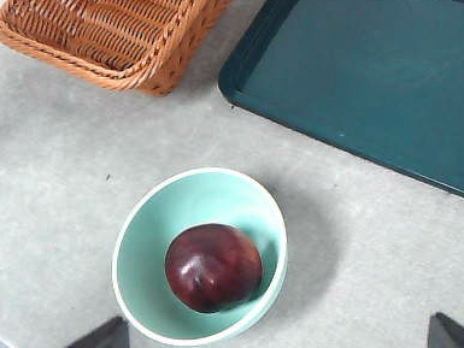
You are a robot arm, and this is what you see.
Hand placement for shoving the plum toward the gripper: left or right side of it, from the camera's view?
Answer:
left
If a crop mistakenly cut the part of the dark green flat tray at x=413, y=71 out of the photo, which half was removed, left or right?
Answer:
right
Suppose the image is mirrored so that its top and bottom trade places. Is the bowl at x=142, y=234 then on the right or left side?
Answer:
left
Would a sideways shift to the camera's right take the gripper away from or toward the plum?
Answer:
away from
